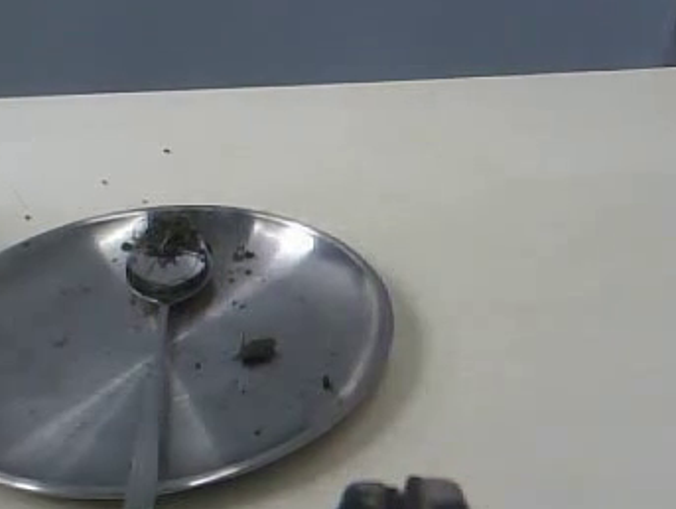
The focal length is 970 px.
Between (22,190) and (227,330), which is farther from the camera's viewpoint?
(22,190)

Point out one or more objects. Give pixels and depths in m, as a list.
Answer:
- spoon [156,375]: 0.419 m

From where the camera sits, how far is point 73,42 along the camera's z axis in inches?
35.28

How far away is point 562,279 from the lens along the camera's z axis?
483mm

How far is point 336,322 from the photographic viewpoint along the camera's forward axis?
1.446 feet

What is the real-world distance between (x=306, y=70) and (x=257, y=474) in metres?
0.623

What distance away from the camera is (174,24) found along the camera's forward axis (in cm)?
90.1

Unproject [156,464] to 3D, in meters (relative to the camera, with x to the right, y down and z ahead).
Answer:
(-0.067, 0.079, 0.367)

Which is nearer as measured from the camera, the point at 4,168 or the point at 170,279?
the point at 170,279

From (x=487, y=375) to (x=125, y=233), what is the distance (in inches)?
7.92

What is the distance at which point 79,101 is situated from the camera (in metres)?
0.678

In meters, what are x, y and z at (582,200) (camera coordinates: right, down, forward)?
(0.140, -0.031, 0.551)

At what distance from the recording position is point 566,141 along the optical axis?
24.17 inches

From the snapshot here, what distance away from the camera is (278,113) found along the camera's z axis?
66.0 centimetres

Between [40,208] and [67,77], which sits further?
[67,77]

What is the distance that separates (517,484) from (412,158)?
274mm

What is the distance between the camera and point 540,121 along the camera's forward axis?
2.098 ft

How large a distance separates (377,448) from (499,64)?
65.9 cm
